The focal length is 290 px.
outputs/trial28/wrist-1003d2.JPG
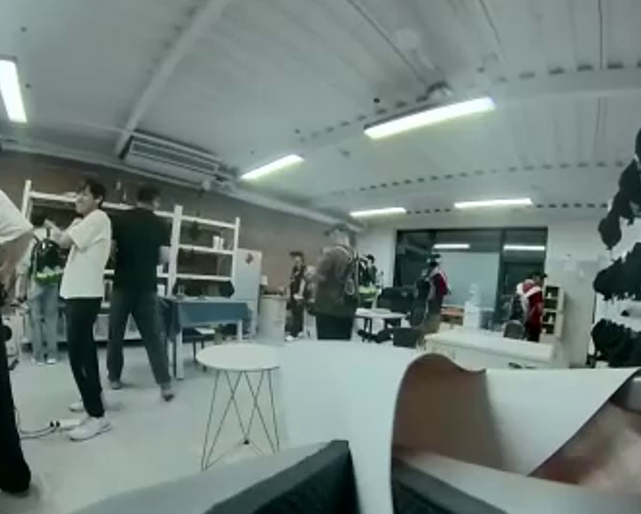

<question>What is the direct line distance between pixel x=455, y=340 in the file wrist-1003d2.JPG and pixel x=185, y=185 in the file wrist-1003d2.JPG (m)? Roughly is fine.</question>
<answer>4.2 metres</answer>
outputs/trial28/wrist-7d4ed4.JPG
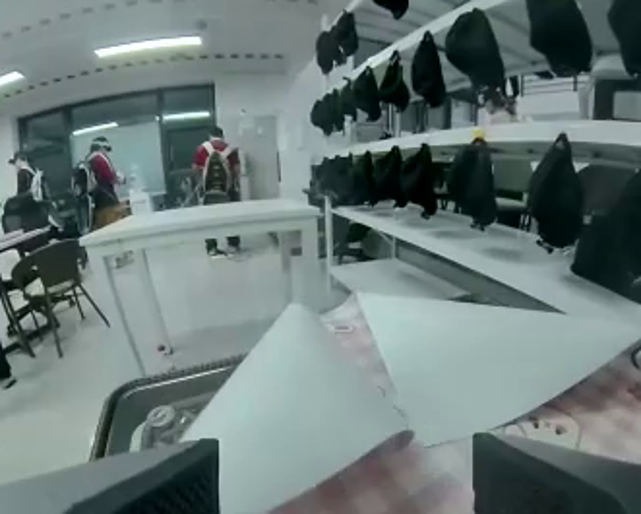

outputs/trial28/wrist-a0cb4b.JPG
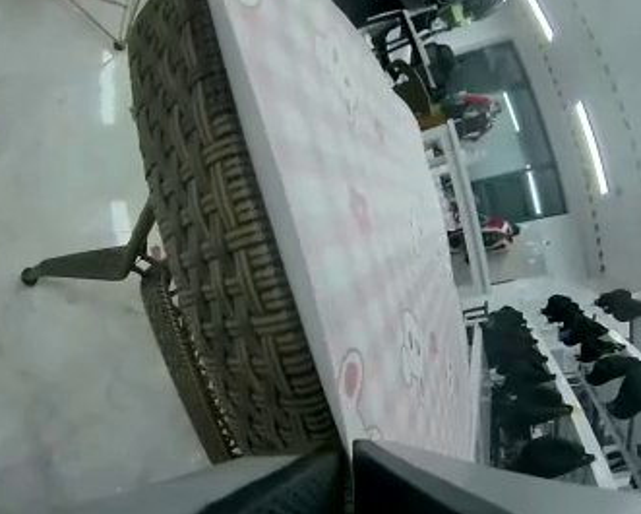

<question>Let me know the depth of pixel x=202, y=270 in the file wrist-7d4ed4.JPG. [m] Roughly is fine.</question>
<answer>2.9 metres</answer>
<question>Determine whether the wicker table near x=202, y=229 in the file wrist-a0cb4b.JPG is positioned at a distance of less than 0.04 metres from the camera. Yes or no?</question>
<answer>no</answer>
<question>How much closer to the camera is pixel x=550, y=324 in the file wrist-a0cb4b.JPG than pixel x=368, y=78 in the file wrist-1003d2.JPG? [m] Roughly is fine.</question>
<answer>0.8 metres</answer>
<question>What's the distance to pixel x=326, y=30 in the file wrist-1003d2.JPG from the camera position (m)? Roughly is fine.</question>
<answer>1.9 metres</answer>
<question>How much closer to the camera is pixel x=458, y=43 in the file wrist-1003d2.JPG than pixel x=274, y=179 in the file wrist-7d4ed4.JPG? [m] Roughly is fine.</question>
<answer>2.7 metres</answer>
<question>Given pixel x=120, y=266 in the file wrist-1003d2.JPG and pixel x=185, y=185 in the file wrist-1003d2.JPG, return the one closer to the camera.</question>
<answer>pixel x=120, y=266 in the file wrist-1003d2.JPG</answer>
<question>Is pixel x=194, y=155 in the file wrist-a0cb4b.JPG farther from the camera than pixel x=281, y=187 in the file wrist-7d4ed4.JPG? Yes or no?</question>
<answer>no</answer>
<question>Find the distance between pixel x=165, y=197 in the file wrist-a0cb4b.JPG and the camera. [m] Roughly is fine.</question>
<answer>0.1 metres</answer>
